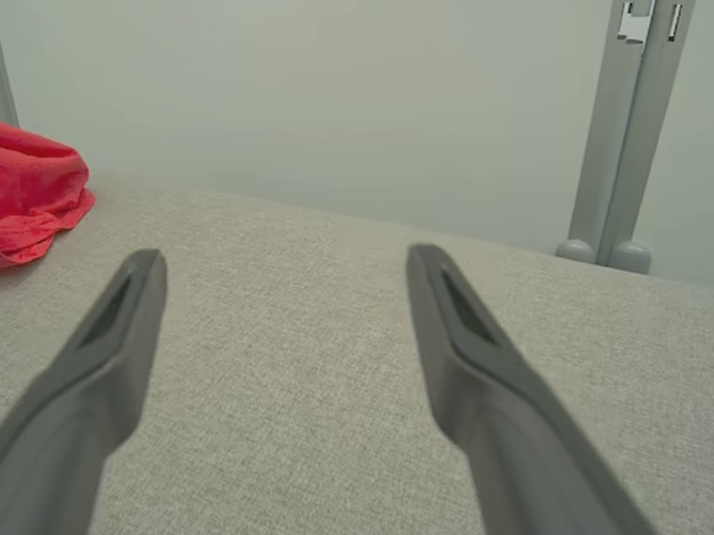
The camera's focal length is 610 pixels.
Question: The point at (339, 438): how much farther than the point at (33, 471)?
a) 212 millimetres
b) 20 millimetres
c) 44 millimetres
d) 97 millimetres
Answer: a

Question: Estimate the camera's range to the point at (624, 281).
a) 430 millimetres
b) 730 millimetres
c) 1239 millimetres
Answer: a

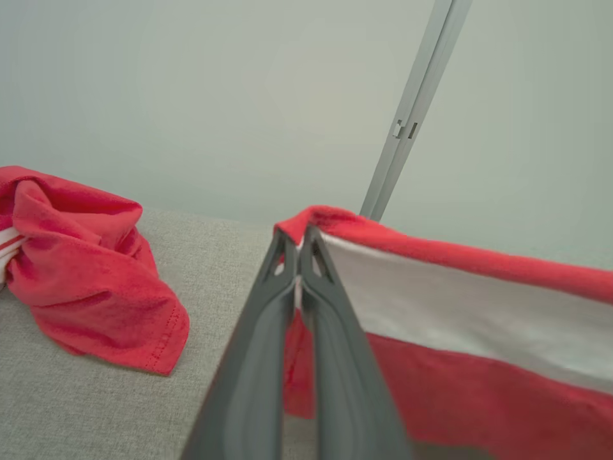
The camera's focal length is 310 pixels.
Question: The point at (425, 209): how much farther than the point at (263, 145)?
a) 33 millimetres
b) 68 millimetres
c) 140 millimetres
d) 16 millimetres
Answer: c

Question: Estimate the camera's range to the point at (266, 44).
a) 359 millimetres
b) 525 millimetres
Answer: b

